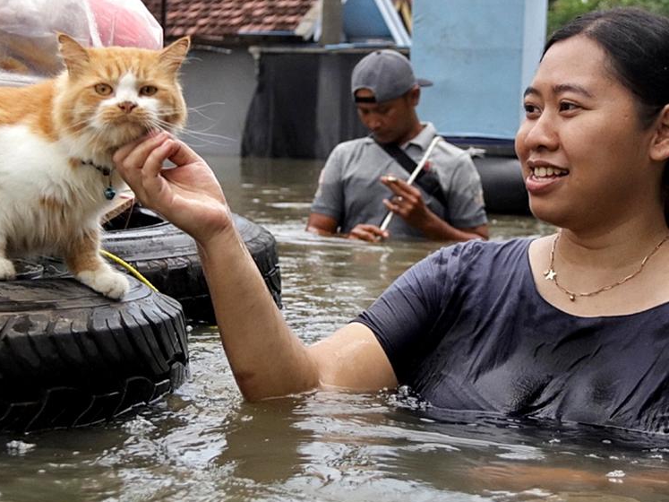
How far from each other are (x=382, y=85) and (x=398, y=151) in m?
0.50

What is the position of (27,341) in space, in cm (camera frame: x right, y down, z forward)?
(-74, 22, 323)

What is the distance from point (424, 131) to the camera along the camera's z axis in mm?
7817

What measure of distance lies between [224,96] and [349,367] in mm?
22396

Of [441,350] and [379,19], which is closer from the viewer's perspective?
[441,350]

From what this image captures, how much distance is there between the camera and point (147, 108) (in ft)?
10.1

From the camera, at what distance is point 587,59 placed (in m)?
3.13

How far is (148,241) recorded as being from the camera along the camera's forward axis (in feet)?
16.5

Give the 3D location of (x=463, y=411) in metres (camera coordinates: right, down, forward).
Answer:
(0.33, 0.41, 3.44)

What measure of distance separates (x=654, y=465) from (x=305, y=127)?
20950 millimetres

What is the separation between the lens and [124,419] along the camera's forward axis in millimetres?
3507

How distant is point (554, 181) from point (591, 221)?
0.15 m

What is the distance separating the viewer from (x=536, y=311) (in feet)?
10.7

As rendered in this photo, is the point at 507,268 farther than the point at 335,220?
No

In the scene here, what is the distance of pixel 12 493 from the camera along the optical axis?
8.88 feet

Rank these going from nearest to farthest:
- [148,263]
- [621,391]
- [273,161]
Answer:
1. [621,391]
2. [148,263]
3. [273,161]

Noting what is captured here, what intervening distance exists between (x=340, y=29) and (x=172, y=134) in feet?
54.3

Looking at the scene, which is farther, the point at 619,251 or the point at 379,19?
the point at 379,19

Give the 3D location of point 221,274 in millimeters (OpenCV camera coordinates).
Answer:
(-264, 56, 3142)

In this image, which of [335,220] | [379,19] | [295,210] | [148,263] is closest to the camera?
[148,263]

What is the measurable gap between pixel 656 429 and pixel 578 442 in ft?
0.62

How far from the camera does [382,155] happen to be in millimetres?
7865

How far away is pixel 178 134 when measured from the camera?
3.35 m
